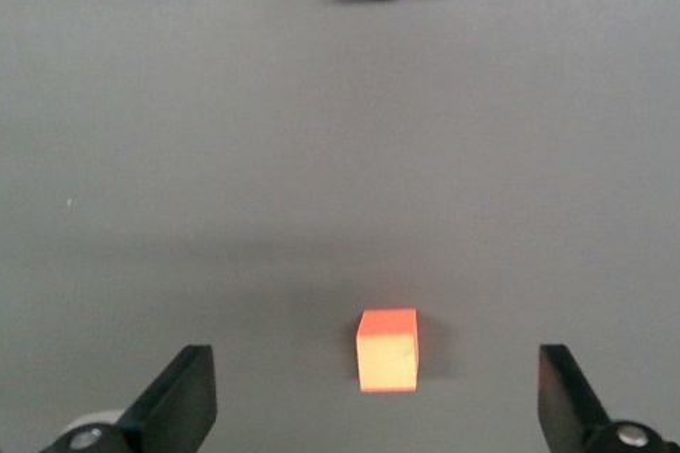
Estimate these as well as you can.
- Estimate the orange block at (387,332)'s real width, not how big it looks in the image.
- 6.3 cm
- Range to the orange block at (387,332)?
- 58.6 cm
